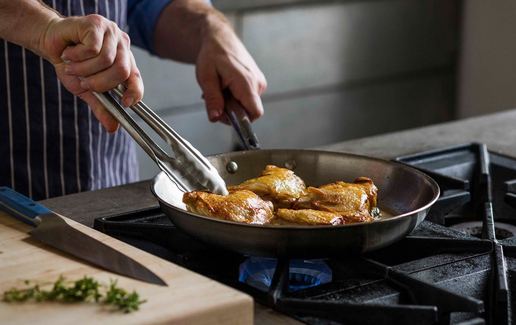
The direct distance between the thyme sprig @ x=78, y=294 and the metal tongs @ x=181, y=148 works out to 23.6 cm.
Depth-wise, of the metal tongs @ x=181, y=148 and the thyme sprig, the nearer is the thyme sprig.
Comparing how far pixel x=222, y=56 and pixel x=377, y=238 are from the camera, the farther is pixel x=222, y=56.
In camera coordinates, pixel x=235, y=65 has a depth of 124.1 cm.
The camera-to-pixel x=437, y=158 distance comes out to 125.9 cm.
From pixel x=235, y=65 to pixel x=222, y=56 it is 2.9 cm.
